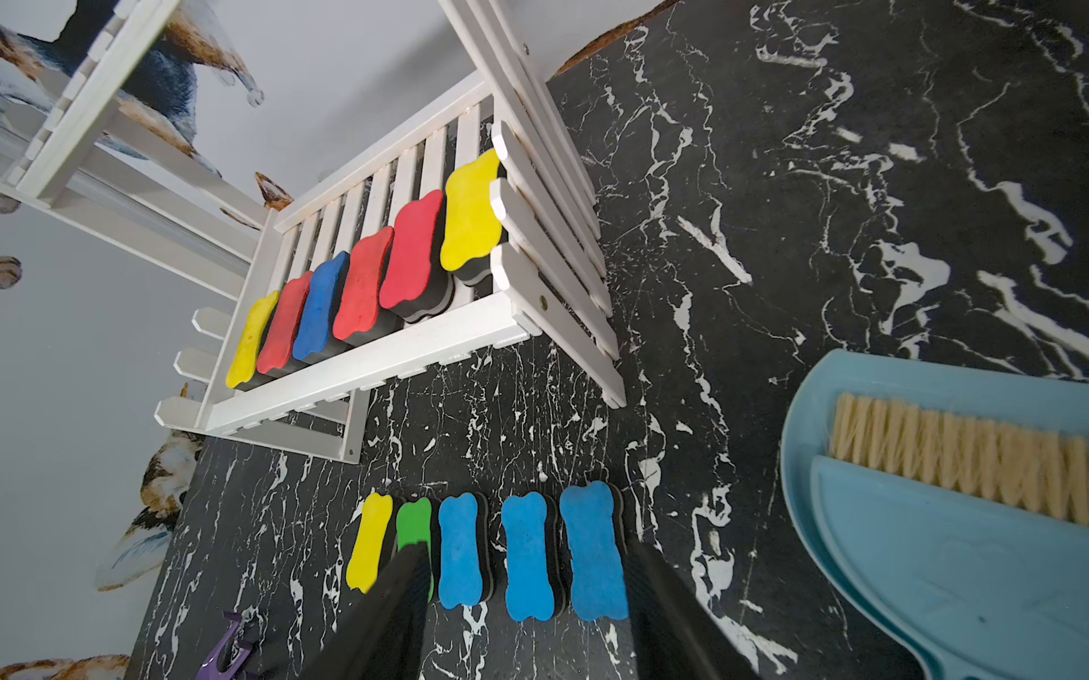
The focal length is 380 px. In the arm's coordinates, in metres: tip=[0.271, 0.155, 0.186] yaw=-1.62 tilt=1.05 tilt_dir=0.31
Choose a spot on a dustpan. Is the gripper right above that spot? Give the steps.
Dustpan: at (966, 574)
Spot straight below the gripper: (678, 562)
Offset right in the picture ≈ 0.120 m
Offset up in the picture ≈ -0.002 m
Picture right, in the arm's axes = (cos(yaw), sin(yaw)) = (cos(-1.62), sin(-1.62)) = (-0.049, -0.999)
Picture up, in the arm's axes = (-sin(yaw), cos(yaw)) = (0.999, -0.049)
Move = offset right · picture right + offset up · picture up = 0.120 · (-0.049, -0.999) + (-0.002) · (0.999, -0.049) = (-0.008, -0.120) m
Goal = tip + move = (0.271, 0.155) + (-0.008, -0.120) = (0.263, 0.035) m
Distance to move = √((-0.008)² + (-0.120)²) = 0.120 m
Lined up (within 0.02 m)? 0.120 ≥ 0.02, so no
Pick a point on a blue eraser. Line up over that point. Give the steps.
Blue eraser: at (587, 504)
Spot straight below the gripper: (678, 562)
Offset right in the picture ≈ -0.047 m
Offset up in the picture ≈ 0.031 m
Picture right, in the arm's axes = (cos(yaw), sin(yaw)) = (cos(-1.62), sin(-1.62)) = (-0.049, -0.999)
Picture up, in the arm's axes = (-sin(yaw), cos(yaw)) = (0.999, -0.049)
Move = offset right · picture right + offset up · picture up = -0.047 · (-0.049, -0.999) + 0.031 · (0.999, -0.049) = (0.033, 0.045) m
Goal = tip + move = (0.271, 0.155) + (0.033, 0.045) = (0.304, 0.200) m
Distance to move = √(0.033² + 0.045²) = 0.056 m
Already lined up (within 0.02 m)? 0.056 ≥ 0.02, so no
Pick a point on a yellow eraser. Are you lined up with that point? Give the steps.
Yellow eraser: at (244, 366)
Spot straight below the gripper: (678, 562)
Offset right in the picture ≈ -0.247 m
Offset up in the picture ≈ 0.112 m
Picture right, in the arm's axes = (cos(yaw), sin(yaw)) = (cos(-1.62), sin(-1.62)) = (-0.049, -0.999)
Picture up, in the arm's axes = (-sin(yaw), cos(yaw)) = (0.999, -0.049)
Move = offset right · picture right + offset up · picture up = -0.247 · (-0.049, -0.999) + 0.112 · (0.999, -0.049) = (0.124, 0.241) m
Goal = tip + move = (0.271, 0.155) + (0.124, 0.241) = (0.395, 0.396) m
Distance to move = √(0.124² + 0.241²) = 0.271 m
Lined up (within 0.02 m)? 0.271 ≥ 0.02, so no
